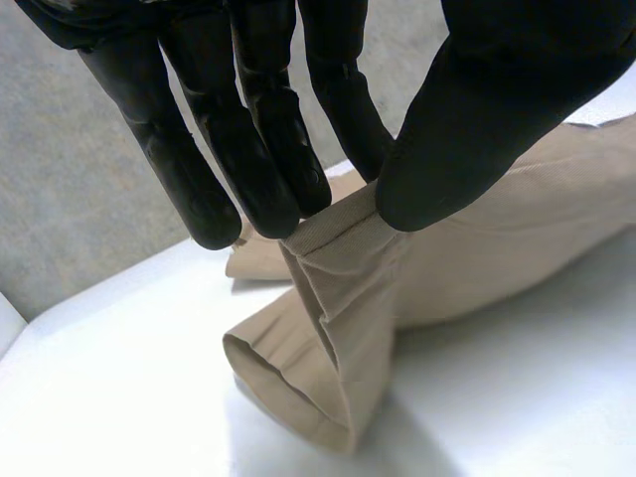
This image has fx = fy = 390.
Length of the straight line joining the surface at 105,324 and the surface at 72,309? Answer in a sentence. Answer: The direct distance between the surface at 105,324 and the surface at 72,309 works out to 14.4 cm.
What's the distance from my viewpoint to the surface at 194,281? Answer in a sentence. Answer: Judging by eye, the surface at 194,281 is 57.2 cm from the camera.
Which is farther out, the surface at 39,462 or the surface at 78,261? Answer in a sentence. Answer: Between the surface at 39,462 and the surface at 78,261, the greater distance from the camera belongs to the surface at 78,261.
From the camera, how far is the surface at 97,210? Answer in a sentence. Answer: The picture puts the surface at 97,210 at a depth of 68.1 cm.
